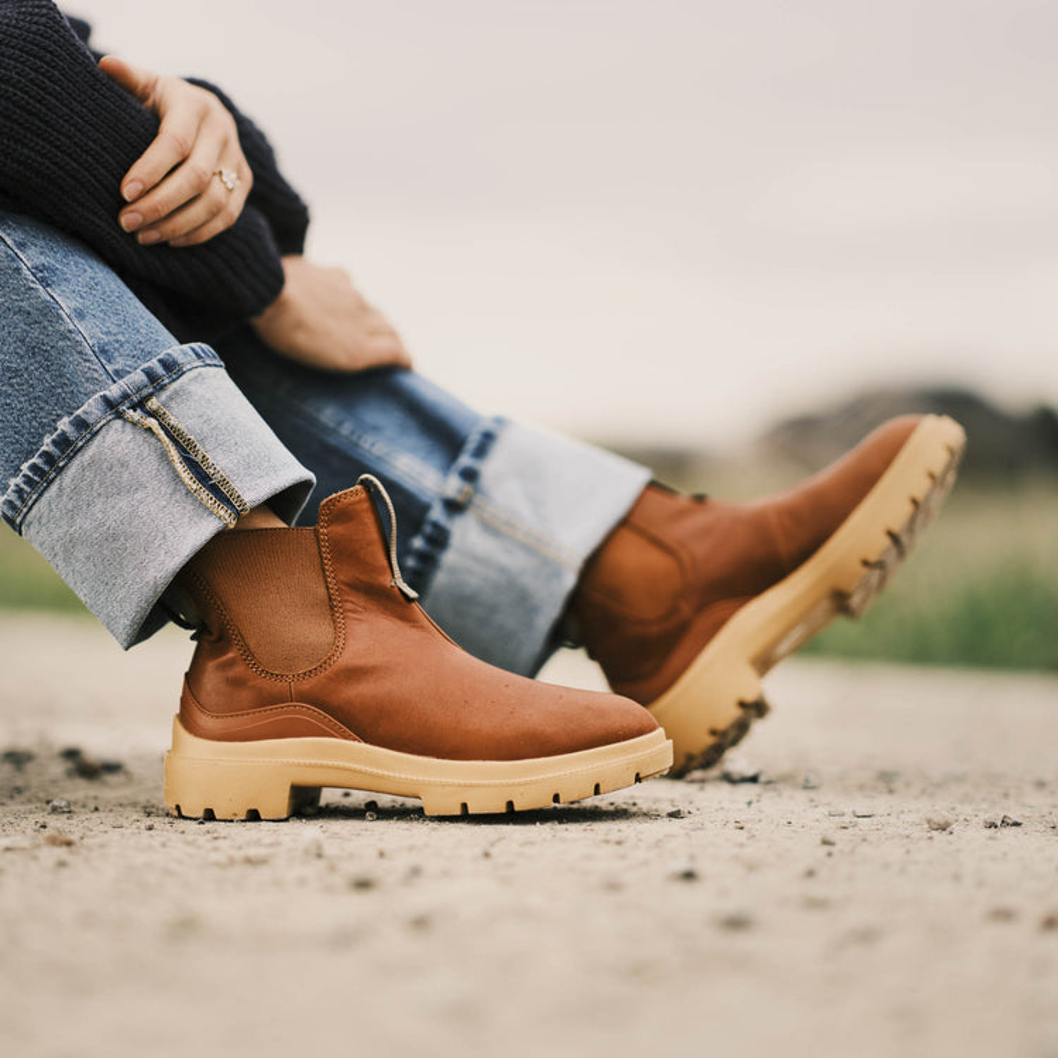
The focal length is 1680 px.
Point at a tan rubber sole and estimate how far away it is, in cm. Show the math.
Pixel: (385, 772)
Endpoints: (165, 776), (669, 763)
Span in pixels = √((669 - 165)² + (776 - 763)²) = 504 px
Actual span ≈ 28.1 cm
Distance from the camera = focal length × actual span / span in pixels = 1680 × 28.1 / 504 = 93.7 cm
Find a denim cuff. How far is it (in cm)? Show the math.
Pixel: (148, 485)
Endpoints: (52, 564), (247, 401)
Span in pixels = √((247 - 52)² + (564 - 401)²) = 254 px
Actual span ≈ 13.6 cm
Distance from the camera = focal length × actual span / span in pixels = 1680 × 13.6 / 254 = 90.0 cm
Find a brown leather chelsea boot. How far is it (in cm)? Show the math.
Pixel: (368, 690)
Endpoints: (199, 639), (660, 770)
Span in pixels = √((660 - 199)² + (770 - 639)²) = 479 px
Actual span ≈ 26.8 cm
Distance from the camera = focal length × actual span / span in pixels = 1680 × 26.8 / 479 = 94.0 cm
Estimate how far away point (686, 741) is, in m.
1.102
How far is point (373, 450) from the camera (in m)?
1.102
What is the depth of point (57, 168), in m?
0.919
